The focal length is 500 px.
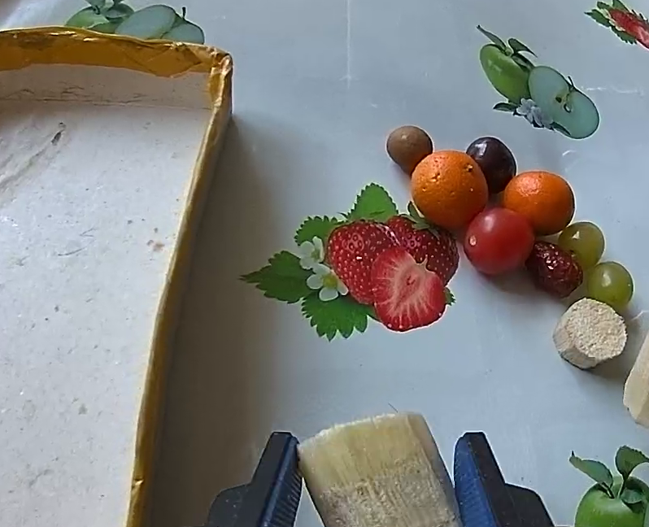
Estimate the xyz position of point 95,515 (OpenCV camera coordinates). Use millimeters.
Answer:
(-84, 85, 148)

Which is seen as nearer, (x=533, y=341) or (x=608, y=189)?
(x=533, y=341)

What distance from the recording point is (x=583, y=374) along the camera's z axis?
0.20m

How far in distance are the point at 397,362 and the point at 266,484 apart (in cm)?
11.0

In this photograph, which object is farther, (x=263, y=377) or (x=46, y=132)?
(x=46, y=132)

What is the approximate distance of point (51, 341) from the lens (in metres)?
0.18

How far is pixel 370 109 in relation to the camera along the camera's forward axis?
0.26 m

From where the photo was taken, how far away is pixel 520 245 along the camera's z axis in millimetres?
209

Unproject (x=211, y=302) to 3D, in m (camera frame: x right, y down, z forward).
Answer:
(-0.046, 0.015, 0.199)

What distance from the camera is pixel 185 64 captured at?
8.85 inches

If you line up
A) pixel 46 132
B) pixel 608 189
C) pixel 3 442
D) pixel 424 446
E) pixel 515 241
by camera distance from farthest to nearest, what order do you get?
pixel 608 189
pixel 46 132
pixel 515 241
pixel 3 442
pixel 424 446

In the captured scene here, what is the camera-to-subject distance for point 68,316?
185 millimetres

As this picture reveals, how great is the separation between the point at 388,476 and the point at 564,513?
0.12 m

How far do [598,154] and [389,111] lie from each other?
0.459 ft

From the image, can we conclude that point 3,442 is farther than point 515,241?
No

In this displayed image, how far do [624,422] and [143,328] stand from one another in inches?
8.31

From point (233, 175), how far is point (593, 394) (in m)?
0.19

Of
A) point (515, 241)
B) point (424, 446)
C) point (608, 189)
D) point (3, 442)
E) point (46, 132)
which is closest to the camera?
point (424, 446)

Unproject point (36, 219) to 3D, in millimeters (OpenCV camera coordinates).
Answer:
(-134, -24, 205)

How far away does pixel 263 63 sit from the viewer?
25.9cm

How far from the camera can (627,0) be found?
38.9 cm

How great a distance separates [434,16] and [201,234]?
8.17 inches

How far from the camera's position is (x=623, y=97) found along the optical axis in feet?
1.02
